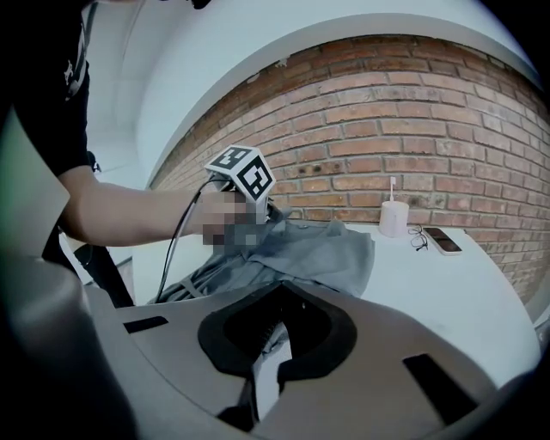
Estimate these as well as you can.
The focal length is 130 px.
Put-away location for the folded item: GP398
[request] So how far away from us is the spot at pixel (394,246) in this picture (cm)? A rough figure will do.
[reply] ~29 cm
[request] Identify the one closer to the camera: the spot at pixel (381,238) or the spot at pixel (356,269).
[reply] the spot at pixel (356,269)
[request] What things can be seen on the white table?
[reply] Grey cloth, a cup with a toothbrush, glasses, a phone
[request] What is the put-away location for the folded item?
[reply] GP398
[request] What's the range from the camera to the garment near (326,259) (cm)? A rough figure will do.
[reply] ~28 cm
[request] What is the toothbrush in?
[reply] The toothbrush is in the pale pink cup.
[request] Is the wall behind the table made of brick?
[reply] Yes, it is brick.
